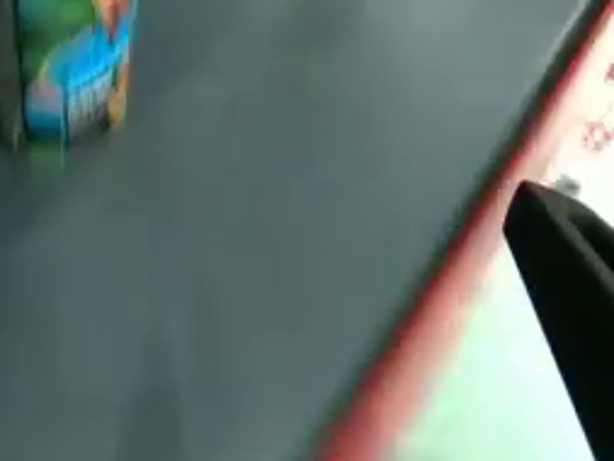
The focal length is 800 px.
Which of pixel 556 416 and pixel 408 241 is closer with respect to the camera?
pixel 408 241

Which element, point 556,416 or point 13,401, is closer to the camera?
point 13,401

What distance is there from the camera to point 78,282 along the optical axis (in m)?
0.30

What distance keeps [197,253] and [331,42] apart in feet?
0.46

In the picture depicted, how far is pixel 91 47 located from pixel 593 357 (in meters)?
0.22

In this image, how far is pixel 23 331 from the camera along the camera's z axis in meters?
0.28

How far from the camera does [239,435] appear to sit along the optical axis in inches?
11.16

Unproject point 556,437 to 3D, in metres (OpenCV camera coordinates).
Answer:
(0.400, 0.343, 1.415)

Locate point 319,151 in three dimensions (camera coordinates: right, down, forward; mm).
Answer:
(4, -35, 362)

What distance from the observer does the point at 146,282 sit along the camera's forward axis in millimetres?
306

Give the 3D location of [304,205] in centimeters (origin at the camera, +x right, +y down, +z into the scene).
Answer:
(-0.3, -1.1, 34.4)

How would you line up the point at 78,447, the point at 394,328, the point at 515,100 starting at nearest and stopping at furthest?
the point at 78,447 < the point at 394,328 < the point at 515,100

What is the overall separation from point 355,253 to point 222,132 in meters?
0.08

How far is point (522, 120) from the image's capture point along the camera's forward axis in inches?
15.87

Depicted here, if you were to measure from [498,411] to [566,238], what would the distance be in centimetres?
134.9

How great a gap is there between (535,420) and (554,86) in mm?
1098

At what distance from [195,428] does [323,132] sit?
151mm

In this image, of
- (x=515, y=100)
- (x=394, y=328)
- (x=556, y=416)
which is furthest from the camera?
(x=556, y=416)

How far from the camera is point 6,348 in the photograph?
10.94 inches

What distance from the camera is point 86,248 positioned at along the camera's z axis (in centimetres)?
30.8

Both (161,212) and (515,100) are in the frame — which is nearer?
(161,212)

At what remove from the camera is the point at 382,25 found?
0.42m

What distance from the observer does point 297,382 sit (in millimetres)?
300
